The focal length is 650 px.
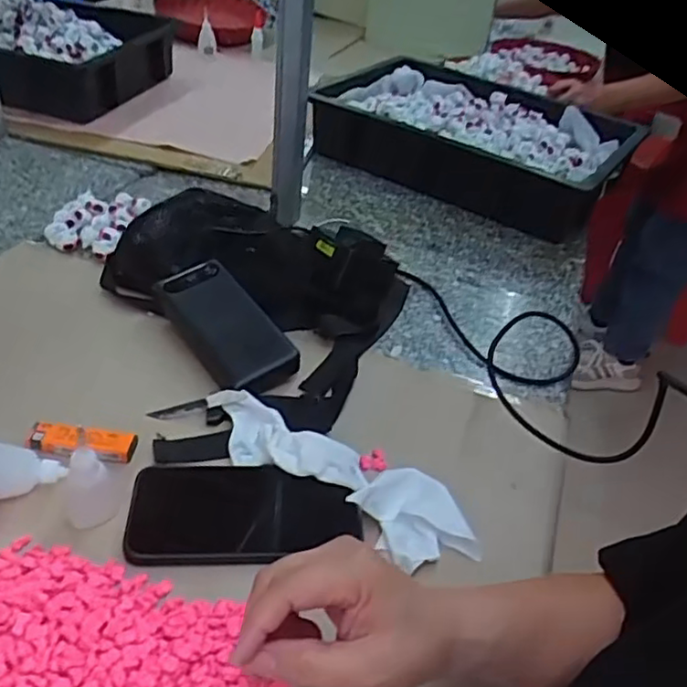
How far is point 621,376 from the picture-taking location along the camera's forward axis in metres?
1.81

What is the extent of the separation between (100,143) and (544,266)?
0.65 m

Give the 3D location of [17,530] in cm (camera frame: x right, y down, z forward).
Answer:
(-22.6, 13.0, 45.0)

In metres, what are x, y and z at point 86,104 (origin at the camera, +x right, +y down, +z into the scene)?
(-0.420, -0.390, 1.059)

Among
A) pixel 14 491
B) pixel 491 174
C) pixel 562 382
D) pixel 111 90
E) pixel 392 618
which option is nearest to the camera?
pixel 392 618

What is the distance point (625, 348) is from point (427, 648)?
1.68m

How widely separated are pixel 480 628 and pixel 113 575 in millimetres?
236

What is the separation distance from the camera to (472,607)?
351mm

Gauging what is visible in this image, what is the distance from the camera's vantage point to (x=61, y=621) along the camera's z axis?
0.37 metres

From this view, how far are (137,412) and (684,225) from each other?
156.2 centimetres

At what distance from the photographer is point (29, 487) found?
0.47 meters

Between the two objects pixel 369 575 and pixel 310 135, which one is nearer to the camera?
pixel 369 575

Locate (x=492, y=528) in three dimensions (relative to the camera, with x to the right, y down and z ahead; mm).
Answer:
(129, 160, 562)

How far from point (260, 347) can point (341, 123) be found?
18.53 inches

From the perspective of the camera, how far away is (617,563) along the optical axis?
1.447 feet

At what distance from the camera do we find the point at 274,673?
0.30 m

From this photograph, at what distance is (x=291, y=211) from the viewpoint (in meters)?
0.93

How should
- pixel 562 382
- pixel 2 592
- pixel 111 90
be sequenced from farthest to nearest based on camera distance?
pixel 111 90 → pixel 562 382 → pixel 2 592

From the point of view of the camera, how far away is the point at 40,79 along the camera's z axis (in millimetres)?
982

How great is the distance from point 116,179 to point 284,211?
0.771 ft

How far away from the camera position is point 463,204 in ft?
2.96

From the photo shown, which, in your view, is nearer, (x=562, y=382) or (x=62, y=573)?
(x=62, y=573)

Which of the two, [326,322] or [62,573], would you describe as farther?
[326,322]
